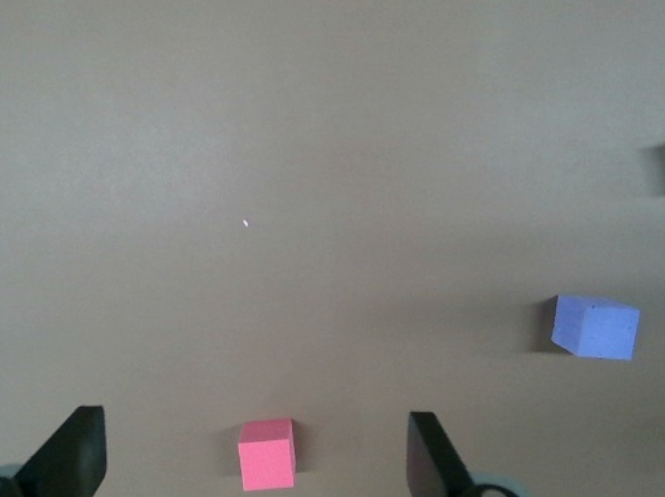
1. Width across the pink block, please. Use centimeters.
6
